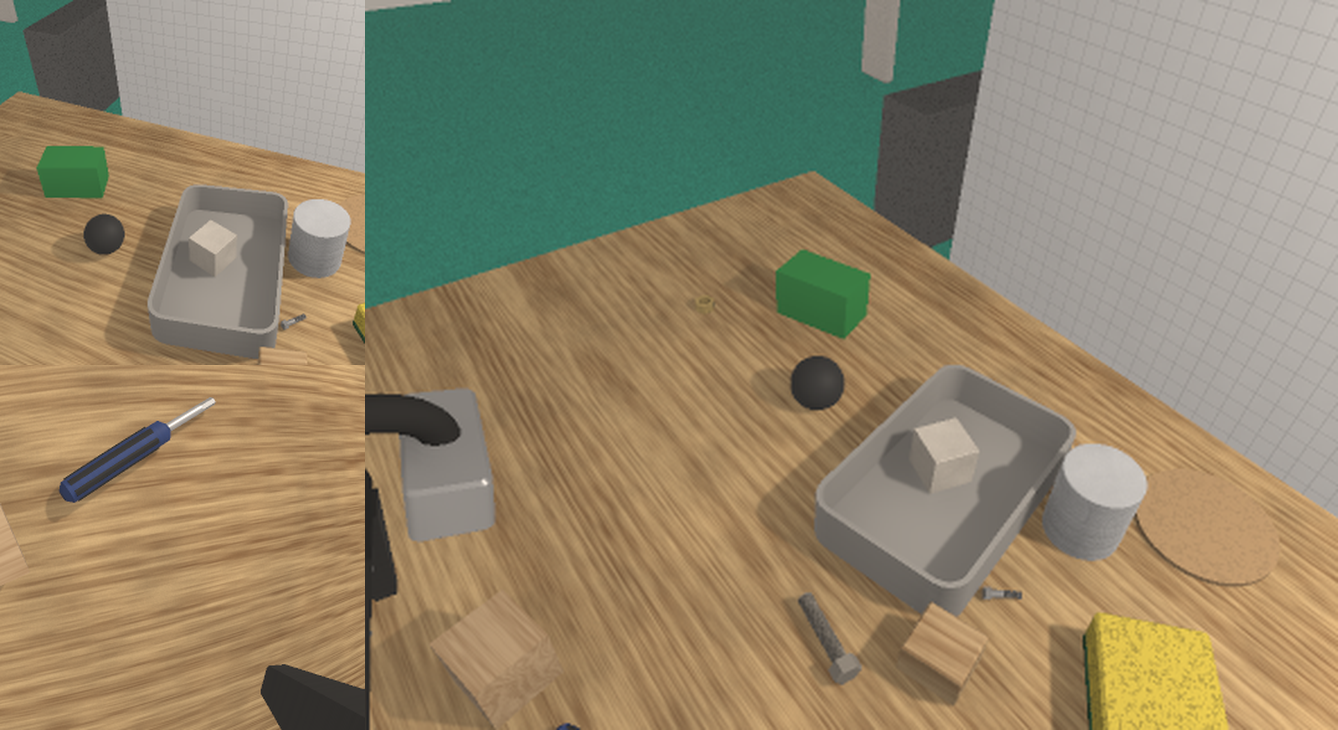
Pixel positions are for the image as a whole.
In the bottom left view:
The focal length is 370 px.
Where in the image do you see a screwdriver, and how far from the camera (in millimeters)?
[123, 456], 167 millimeters

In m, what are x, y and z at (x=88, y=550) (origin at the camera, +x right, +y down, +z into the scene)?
(-0.046, 0.001, 0.177)

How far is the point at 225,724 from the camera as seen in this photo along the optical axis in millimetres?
239

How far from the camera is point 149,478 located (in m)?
0.19

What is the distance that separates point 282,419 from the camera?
0.735 feet

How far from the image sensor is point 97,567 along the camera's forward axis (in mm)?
180

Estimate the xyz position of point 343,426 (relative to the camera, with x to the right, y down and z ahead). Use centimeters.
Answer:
(12.5, -8.8, 25.3)

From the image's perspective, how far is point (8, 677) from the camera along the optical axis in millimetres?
166

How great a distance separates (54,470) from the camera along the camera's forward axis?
0.16 metres

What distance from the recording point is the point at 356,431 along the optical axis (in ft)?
0.86

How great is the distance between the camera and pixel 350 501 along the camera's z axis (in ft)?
0.86
